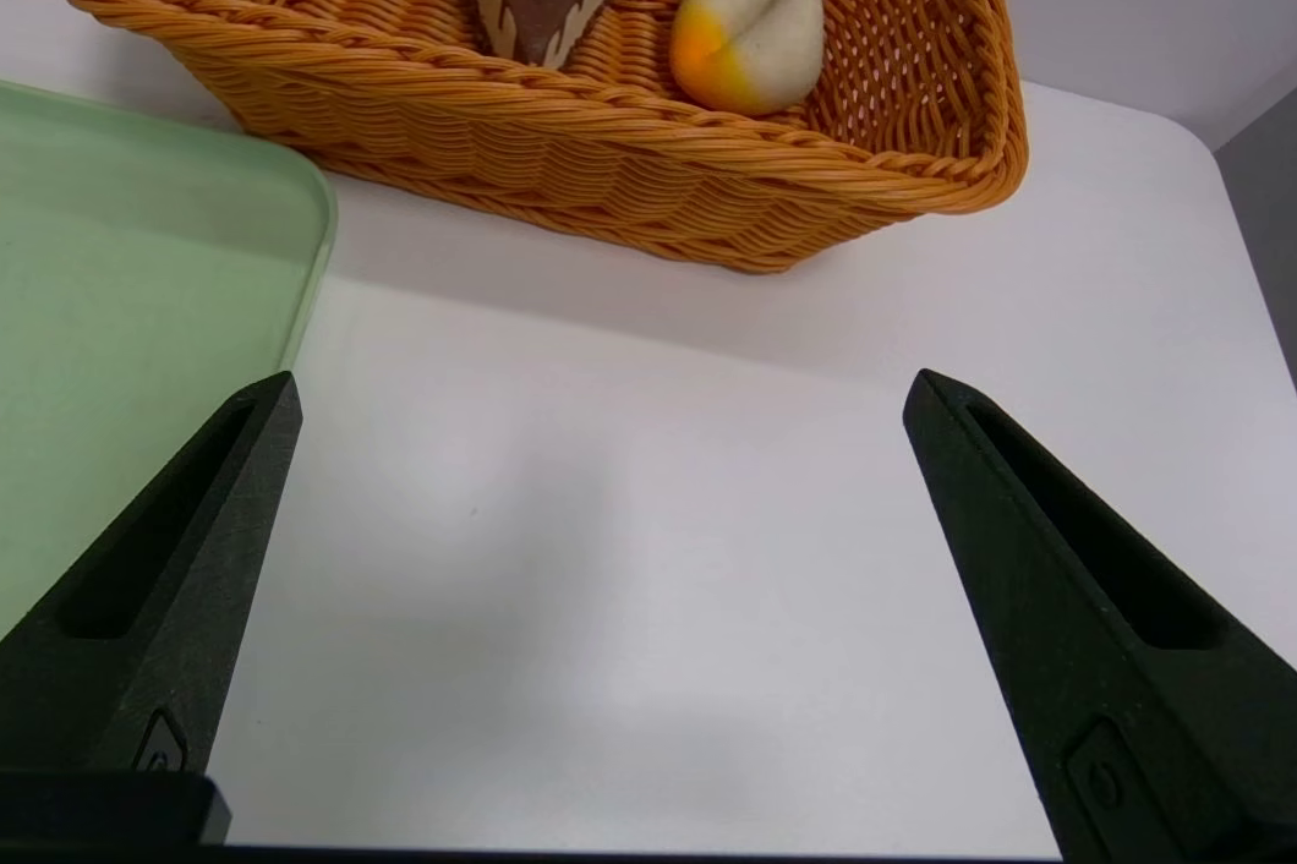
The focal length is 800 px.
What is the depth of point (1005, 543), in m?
0.093
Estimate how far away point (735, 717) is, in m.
0.239
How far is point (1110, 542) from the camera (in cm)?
8.6
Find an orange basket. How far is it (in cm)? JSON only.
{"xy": [348, 72], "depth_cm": 21.7}
